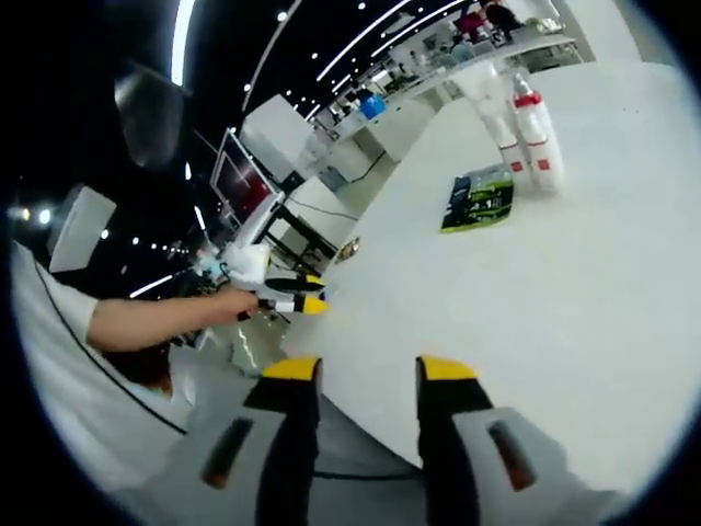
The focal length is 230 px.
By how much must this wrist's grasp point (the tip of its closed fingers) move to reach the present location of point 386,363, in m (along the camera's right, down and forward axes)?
(0.012, 0.070, 0.121)

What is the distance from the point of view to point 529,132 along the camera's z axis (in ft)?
0.59

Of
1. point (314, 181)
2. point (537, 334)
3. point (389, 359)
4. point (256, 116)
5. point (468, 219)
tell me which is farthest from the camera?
point (256, 116)

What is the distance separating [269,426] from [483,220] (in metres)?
0.32

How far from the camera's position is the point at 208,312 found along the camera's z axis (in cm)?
33.2

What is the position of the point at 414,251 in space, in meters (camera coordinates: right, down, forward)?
(0.075, -0.008, 0.352)

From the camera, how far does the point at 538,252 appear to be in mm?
198

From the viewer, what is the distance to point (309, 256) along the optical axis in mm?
2270

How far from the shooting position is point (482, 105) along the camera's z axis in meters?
0.21

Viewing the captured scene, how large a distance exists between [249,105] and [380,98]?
2949mm

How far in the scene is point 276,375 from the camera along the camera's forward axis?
8.8 cm

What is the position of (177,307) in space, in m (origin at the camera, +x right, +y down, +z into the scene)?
(-0.348, 0.094, 0.311)

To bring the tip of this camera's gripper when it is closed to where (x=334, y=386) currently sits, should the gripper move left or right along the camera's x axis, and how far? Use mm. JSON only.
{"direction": "left", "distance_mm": 54}

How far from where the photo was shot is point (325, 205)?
206.4cm

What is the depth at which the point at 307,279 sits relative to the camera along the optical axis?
443mm

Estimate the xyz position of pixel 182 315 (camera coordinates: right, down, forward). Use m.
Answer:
(-0.336, 0.107, 0.310)

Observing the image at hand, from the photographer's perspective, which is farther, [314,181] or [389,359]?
[314,181]

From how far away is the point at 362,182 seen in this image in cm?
366.3

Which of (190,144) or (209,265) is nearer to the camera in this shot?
(209,265)

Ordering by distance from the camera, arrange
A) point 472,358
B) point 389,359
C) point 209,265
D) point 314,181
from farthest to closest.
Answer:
point 314,181, point 209,265, point 389,359, point 472,358

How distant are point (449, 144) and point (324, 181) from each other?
4.20 m

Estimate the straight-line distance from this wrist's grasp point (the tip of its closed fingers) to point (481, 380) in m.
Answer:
0.11

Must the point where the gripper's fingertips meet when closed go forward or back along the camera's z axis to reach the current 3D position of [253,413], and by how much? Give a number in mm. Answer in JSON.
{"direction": "back", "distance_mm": 69}

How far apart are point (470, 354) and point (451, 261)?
0.13 m

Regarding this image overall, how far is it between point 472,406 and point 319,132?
4.38 meters
